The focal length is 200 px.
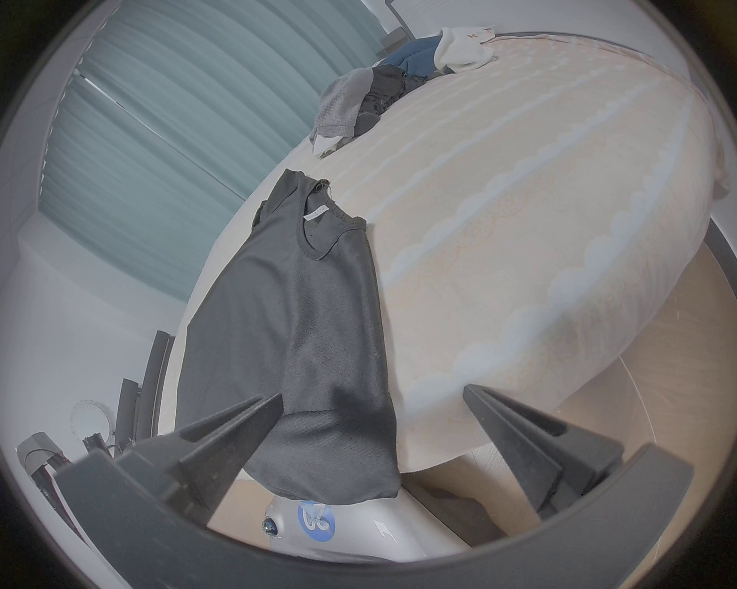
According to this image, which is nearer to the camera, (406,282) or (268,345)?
(406,282)

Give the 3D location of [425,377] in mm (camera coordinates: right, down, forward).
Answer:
(29, 43, 96)

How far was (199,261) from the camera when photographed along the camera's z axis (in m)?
1.729

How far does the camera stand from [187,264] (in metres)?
1.689

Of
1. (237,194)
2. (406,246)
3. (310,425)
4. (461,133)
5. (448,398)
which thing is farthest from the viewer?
(237,194)

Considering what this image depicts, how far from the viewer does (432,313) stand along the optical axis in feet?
0.347

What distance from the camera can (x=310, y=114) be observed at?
1.131 meters

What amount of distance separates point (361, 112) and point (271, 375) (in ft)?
1.518

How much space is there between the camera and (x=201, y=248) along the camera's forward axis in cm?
163.6

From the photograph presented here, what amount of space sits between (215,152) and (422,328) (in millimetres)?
1906

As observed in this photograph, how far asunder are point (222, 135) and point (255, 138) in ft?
0.851

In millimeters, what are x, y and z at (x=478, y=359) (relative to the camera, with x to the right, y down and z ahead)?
(52, 31, 85)

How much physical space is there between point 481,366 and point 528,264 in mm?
56

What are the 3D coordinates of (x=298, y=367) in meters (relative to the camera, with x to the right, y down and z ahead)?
(-0.052, 0.056, 0.141)

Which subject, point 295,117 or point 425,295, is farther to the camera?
point 295,117

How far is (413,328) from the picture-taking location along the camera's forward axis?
10.9 cm

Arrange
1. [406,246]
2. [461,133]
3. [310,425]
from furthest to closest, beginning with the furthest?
[461,133] → [406,246] → [310,425]

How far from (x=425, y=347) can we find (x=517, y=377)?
48 mm

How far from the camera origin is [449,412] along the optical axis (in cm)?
8.6

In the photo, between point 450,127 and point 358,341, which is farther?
point 450,127

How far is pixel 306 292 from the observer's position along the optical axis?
0.586ft

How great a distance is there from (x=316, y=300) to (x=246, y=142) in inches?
68.47

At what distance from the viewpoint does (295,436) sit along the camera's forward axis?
0.358ft
